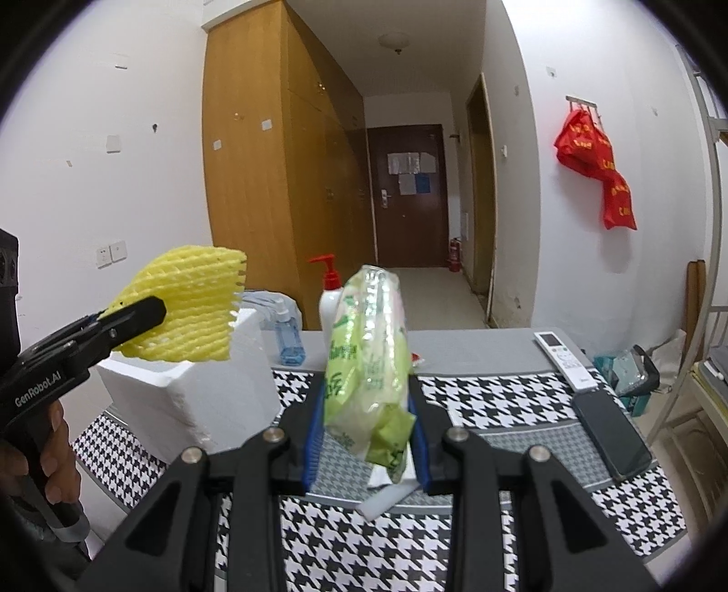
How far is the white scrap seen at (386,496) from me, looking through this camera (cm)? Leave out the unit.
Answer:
24.0
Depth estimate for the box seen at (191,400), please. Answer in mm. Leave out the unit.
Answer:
214
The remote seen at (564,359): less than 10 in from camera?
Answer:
No
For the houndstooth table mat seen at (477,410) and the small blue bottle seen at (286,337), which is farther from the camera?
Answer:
small blue bottle
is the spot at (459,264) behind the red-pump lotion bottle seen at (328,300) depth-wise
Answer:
Yes
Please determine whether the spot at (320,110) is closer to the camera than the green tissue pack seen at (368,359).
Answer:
No
